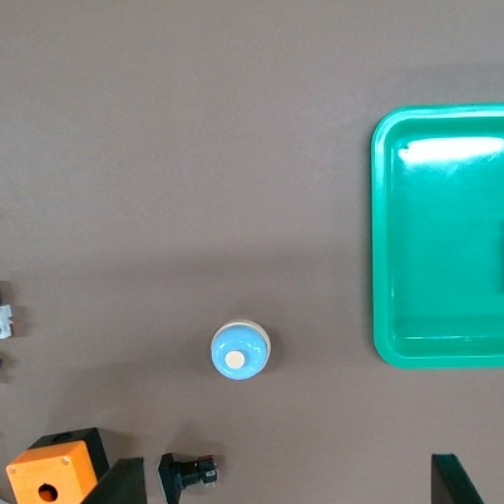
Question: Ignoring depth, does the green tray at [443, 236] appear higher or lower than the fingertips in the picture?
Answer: Higher

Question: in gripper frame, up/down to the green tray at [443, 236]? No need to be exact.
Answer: 0.07 meters up

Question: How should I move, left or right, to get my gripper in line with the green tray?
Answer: Right

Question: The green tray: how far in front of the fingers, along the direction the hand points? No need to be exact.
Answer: ~0.36 meters

